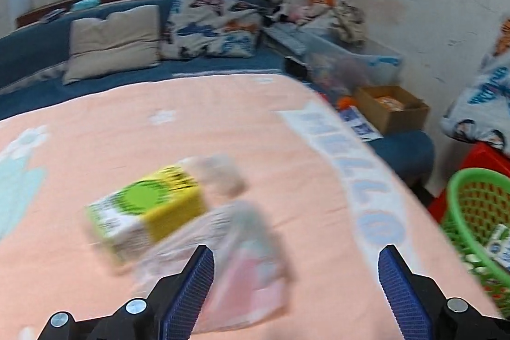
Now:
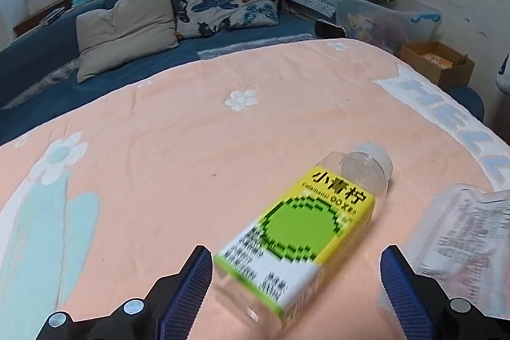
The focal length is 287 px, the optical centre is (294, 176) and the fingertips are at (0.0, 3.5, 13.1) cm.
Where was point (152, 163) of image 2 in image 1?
[85, 154]
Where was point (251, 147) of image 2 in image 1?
[153, 151]
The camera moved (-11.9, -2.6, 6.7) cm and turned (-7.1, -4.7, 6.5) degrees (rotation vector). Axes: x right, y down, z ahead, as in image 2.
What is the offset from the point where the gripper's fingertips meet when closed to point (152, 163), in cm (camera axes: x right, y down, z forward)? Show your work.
Match in image 1: (85, 154)
Lens distortion: too large to triangulate
Estimated depth ≈ 26.7 cm
Right of the camera ≈ -14.4 cm
Down from the camera ≈ -1.4 cm
Offset = (right, down, depth) - fingertips = (-14.4, -1.4, 26.7) - (0.0, 3.5, 13.1) = (-14.4, -4.9, 13.6) cm
Between the fingers? no
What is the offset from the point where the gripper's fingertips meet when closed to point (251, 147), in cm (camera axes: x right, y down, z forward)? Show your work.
Match in image 1: (153, 151)
Lens distortion: too large to triangulate
Estimated depth ≈ 28.1 cm
Right of the camera = (x - centre x) · depth / focal length = (251 - 294) · 28.1 / 287 = -4.2 cm
Down from the camera = (y - centre y) · depth / focal length = (147 - 176) · 28.1 / 287 = -2.8 cm
Offset = (right, down, depth) - fingertips = (-4.2, -2.8, 28.1) - (0.0, 3.5, 13.1) = (-4.2, -6.3, 15.0) cm
Between the fingers? no
